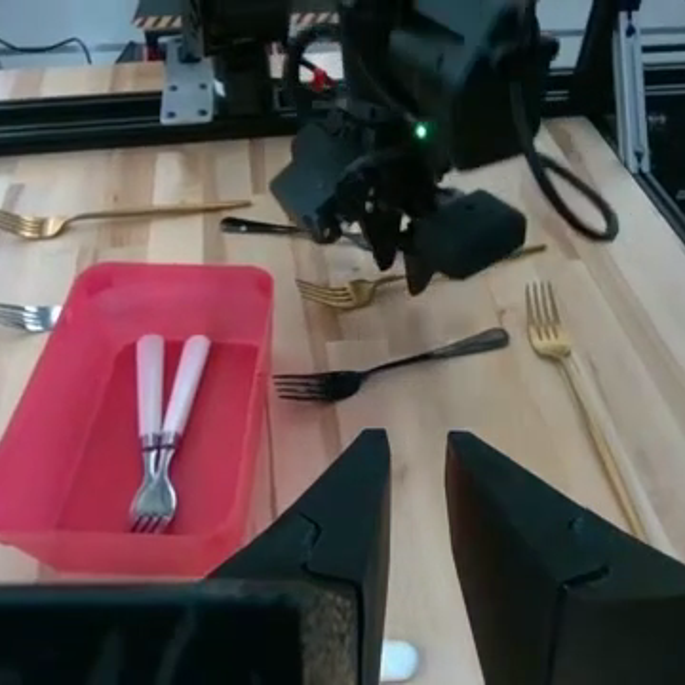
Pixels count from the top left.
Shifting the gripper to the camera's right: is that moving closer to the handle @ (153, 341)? no
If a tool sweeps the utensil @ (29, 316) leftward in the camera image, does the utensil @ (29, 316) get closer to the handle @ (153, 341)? no
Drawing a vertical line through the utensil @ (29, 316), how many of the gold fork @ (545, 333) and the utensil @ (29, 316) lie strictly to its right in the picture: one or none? one
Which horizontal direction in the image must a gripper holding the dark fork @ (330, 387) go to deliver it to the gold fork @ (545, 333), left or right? right
